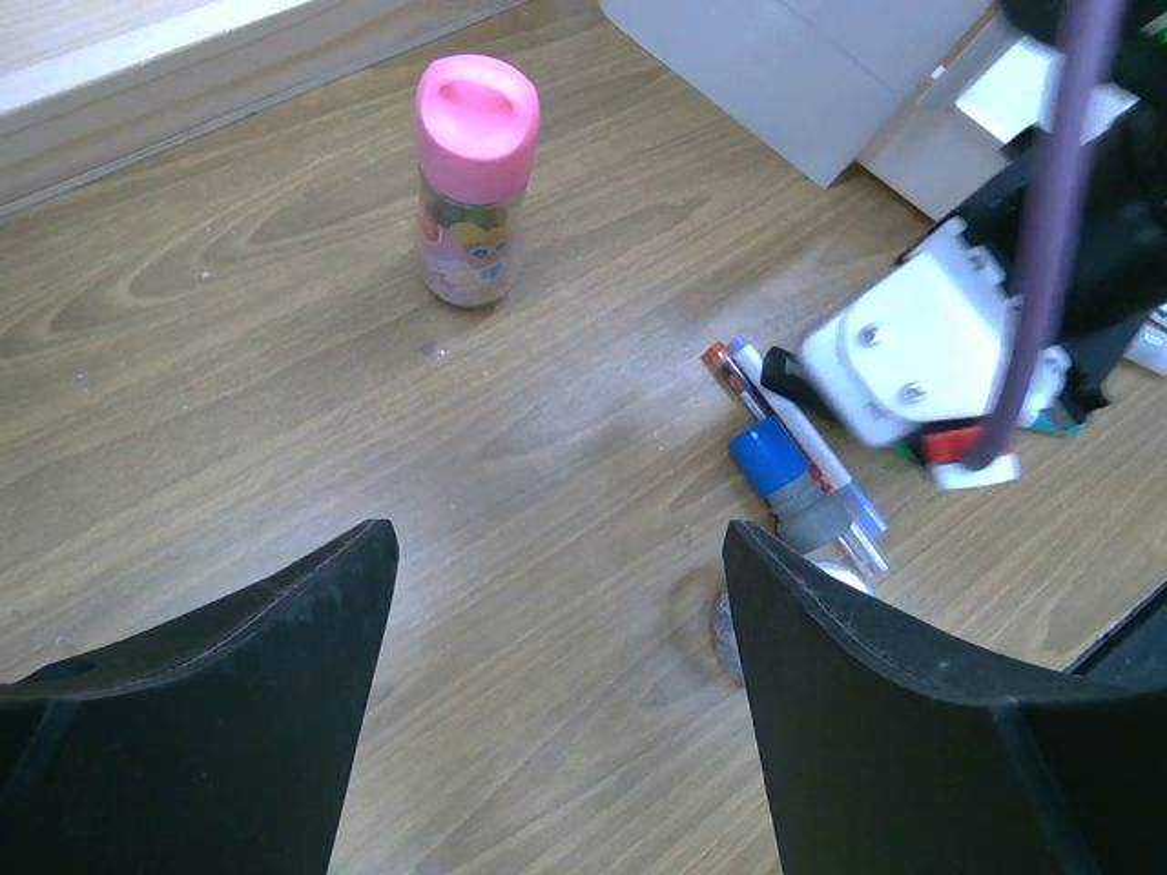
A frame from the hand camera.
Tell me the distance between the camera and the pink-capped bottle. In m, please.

Around 0.234 metres.

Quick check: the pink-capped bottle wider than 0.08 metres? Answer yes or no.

No

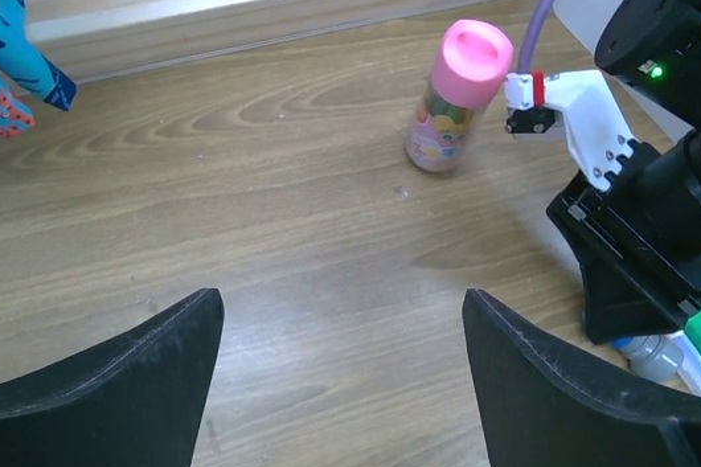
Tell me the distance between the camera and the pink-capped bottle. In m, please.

Around 0.288 metres.

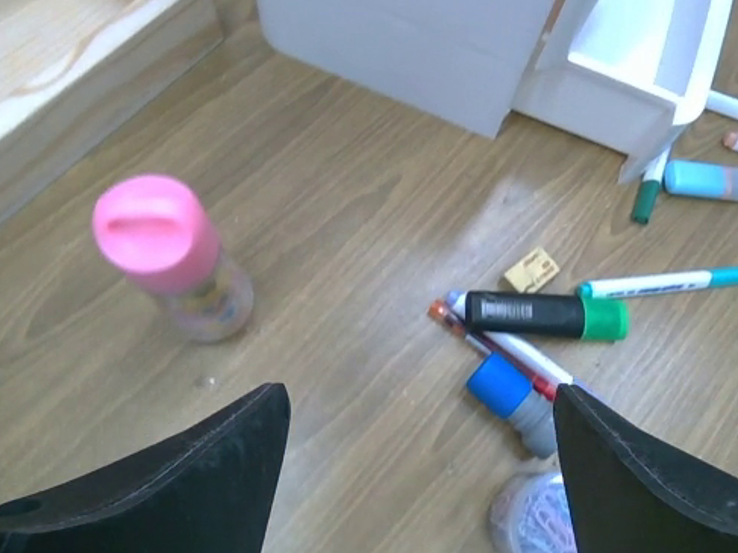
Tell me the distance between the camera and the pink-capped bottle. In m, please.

Around 0.230 metres.

